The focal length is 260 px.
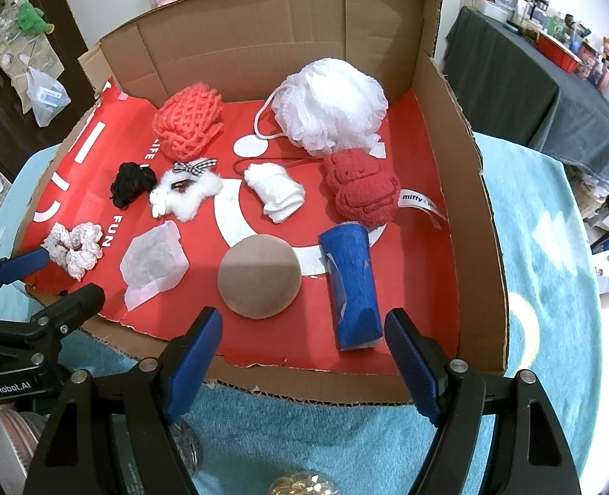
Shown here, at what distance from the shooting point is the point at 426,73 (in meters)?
0.17

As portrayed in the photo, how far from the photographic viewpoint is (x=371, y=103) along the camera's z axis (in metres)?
0.17

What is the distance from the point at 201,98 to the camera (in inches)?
7.75

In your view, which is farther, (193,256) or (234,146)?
(234,146)

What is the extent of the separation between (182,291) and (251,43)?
227 mm

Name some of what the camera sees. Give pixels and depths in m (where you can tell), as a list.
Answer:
- teal fluffy cloth (538,226)
- red sponge (361,187): 0.155 m
- white pouch (154,264): 0.159 m
- blue roll (351,286): 0.144 m
- tan dome (259,275): 0.160 m
- dark-covered table (517,68)

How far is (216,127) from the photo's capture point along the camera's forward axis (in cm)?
21.8

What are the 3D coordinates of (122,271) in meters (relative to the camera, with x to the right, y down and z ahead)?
(-0.137, 0.019, 0.164)

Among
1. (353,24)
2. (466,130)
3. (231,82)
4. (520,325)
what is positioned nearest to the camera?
(466,130)

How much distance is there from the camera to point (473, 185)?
11.1cm

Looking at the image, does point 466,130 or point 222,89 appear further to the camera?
point 222,89

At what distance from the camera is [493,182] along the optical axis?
195 millimetres

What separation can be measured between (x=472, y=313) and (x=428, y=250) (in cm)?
5.9

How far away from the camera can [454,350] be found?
11.1 centimetres

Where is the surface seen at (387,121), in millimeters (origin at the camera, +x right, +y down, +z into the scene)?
(80, -120, 224)

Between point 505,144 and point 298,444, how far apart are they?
34.1 centimetres

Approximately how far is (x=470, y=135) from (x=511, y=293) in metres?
0.12

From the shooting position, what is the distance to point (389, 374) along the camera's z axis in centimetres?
13.0
